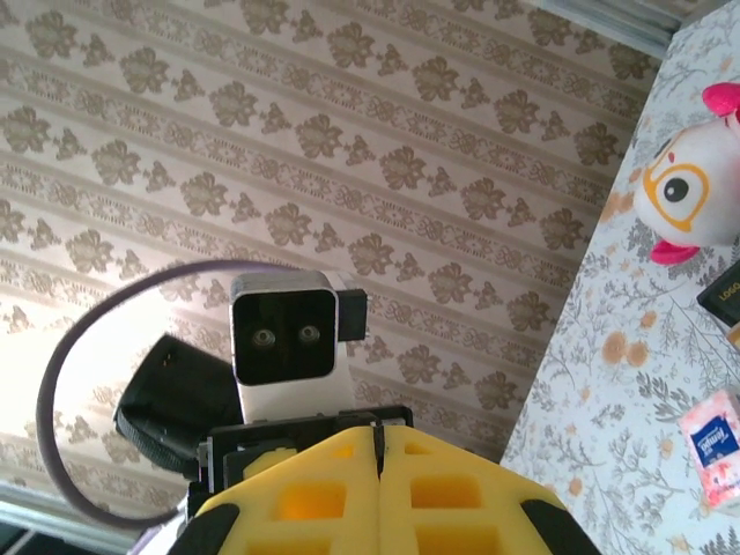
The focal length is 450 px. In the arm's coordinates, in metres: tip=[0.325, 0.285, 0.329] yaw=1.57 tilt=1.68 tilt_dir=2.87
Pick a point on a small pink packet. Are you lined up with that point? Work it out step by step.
Small pink packet: at (711, 446)
Spot straight below the gripper: right of the picture
Error right in the picture ≈ -0.024 m
Error up in the picture ≈ 0.222 m
Picture right, in the arm's axes = (cos(yaw), sin(yaw)) = (cos(1.57), sin(1.57)) = (0.001, 1.000)
Picture up, in the arm's axes = (-sin(yaw), cos(yaw)) = (-1.000, 0.001)
Move = error right × picture right + error up × picture up = -0.024 × (0.001, 1.000) + 0.222 × (-1.000, 0.001) = (-0.222, -0.024) m
New position = tip + move = (0.325, 0.285) + (-0.222, -0.024) = (0.103, 0.261) m
Length of the move = √((-0.222)² + (-0.024)²) = 0.223 m
Lined up (within 0.02 m)? 0.223 ≥ 0.02, so no
